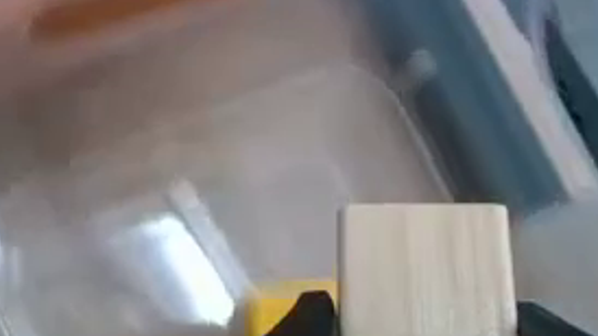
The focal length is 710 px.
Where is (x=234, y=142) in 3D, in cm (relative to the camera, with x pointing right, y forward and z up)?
(-1.7, 19.3, 0.7)

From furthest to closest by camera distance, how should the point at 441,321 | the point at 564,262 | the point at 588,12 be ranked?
the point at 588,12 > the point at 564,262 > the point at 441,321

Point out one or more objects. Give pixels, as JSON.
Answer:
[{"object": "yellow block", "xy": [278, 317]}, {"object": "clear plastic container", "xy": [90, 225]}]

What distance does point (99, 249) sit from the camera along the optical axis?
179mm

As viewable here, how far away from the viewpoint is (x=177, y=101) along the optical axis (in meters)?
0.19

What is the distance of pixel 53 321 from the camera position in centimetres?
17.2

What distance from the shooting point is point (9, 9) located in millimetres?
119

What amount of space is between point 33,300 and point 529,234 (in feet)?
0.40

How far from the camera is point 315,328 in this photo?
92 millimetres

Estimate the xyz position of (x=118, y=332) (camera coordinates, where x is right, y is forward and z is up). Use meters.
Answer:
(-0.043, 0.174, -0.040)

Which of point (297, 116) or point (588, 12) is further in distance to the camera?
point (588, 12)

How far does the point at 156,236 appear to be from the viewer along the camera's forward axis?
0.598 ft

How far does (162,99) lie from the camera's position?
0.632 feet

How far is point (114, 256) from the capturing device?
0.588 ft

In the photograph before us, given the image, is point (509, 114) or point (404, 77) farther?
point (404, 77)

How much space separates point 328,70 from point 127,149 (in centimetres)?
5.9

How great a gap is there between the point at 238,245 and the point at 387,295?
0.09 metres

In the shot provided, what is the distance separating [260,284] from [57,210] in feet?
0.17
